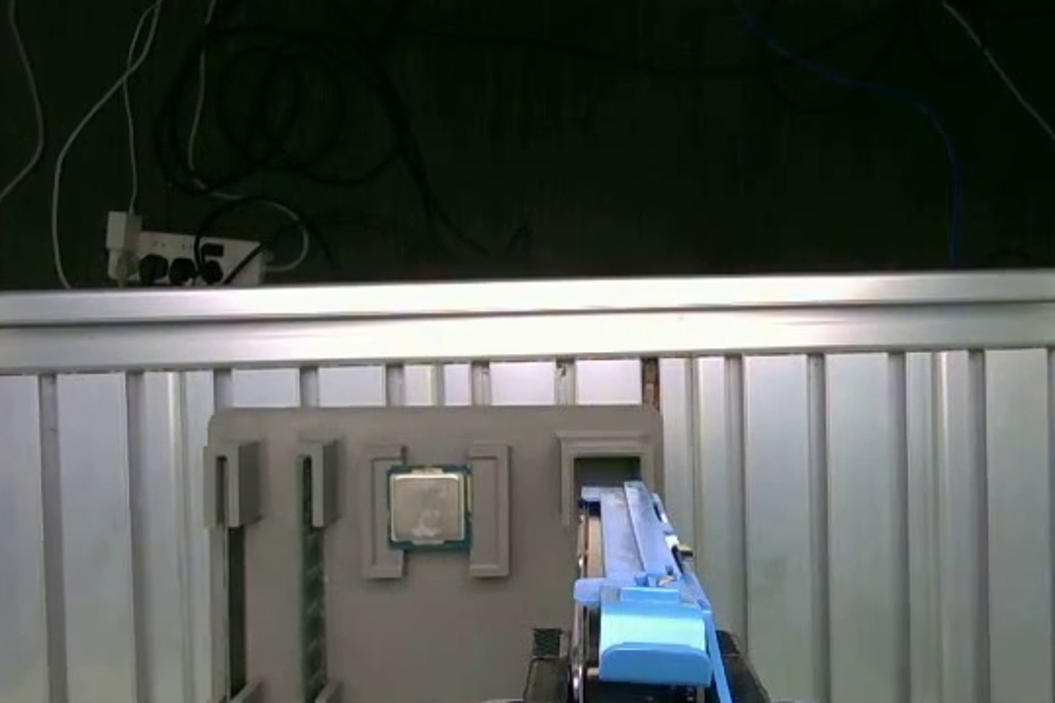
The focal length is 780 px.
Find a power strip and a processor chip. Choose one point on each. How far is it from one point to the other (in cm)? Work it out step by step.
Power strip: at (181, 253), depth: about 116.0 cm
Processor chip: at (427, 510), depth: about 34.2 cm
Gap in the image plane: about 60.1 cm
Depth gap = 116.0 - 34.2 = 81.8 cm
Distance = sqrt(gap in the image plane^2 + depth gap^2) = sqrt(60.1^2 + 81.8^2) = 101.5 cm
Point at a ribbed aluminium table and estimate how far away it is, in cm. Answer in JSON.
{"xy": [952, 529], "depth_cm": 37.6}
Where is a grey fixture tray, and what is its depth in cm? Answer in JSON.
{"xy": [423, 664], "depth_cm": 35.2}
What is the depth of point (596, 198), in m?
1.196
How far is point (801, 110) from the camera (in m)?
1.212
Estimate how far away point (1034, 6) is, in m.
1.222
